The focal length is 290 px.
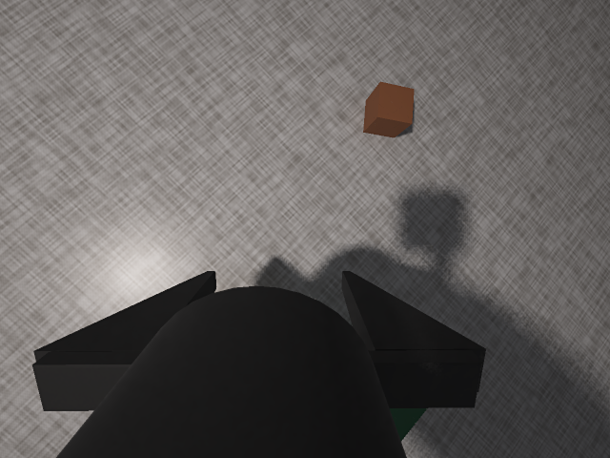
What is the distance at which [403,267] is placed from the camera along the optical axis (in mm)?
251

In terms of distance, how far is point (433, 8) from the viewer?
0.913ft

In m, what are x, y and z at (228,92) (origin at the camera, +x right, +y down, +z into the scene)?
(-0.061, -0.109, 0.235)

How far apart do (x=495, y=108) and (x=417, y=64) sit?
3.43 inches

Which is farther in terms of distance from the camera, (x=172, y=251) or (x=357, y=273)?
(x=357, y=273)

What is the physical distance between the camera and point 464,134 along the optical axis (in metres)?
0.273

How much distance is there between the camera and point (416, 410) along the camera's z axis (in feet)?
0.611

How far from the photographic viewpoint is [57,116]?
0.210 meters

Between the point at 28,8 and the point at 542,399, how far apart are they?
0.522 meters

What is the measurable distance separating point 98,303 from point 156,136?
127 mm

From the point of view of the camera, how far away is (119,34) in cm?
22.3

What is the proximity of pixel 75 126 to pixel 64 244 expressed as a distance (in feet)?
0.279

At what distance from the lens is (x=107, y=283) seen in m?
0.207

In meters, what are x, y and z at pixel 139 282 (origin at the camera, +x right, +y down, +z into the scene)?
(-0.119, 0.039, 0.211)

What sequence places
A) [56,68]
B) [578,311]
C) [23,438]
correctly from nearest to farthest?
[23,438]
[56,68]
[578,311]

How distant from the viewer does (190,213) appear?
0.727 feet

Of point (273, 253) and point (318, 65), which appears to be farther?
point (318, 65)
